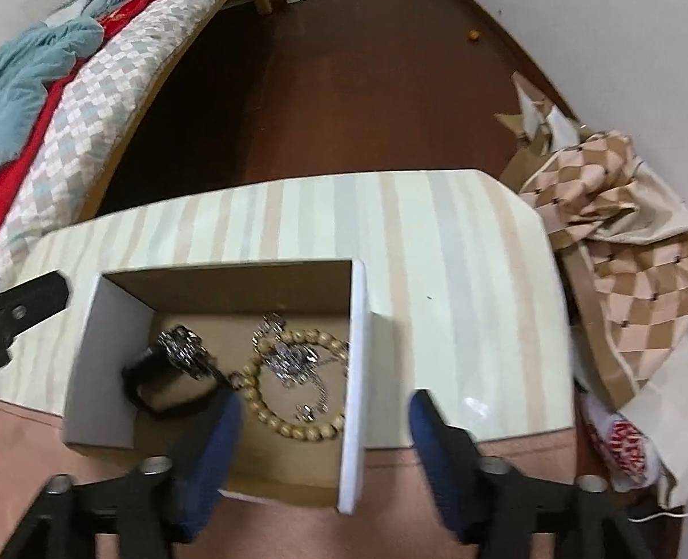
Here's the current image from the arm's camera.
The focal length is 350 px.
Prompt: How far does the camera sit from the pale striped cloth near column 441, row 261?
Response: ~24.3 cm.

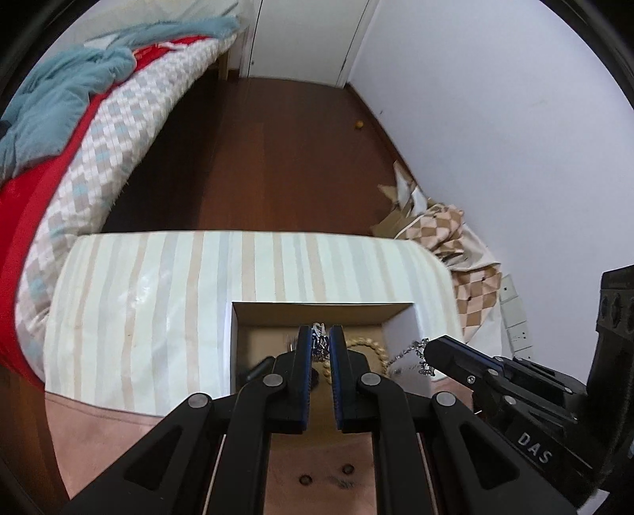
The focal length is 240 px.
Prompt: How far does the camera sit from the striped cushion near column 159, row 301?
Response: ~22.8 cm.

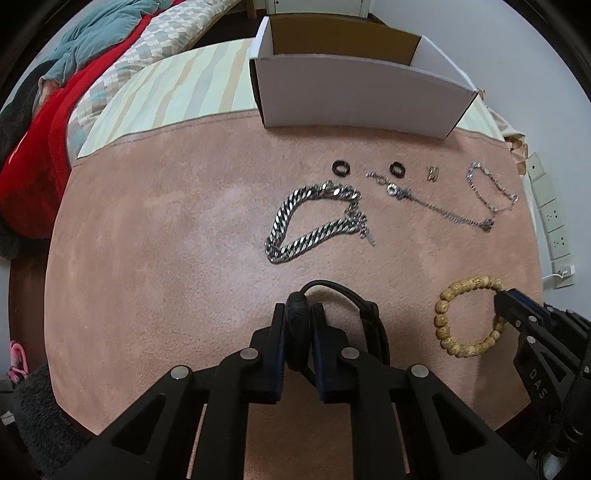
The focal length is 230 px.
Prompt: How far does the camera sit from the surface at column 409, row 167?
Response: ~16.3 cm.

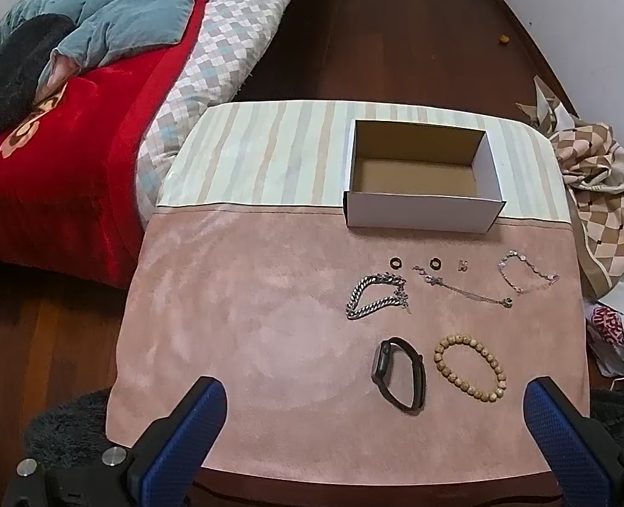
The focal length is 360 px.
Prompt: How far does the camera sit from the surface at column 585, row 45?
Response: ~89.7 cm.

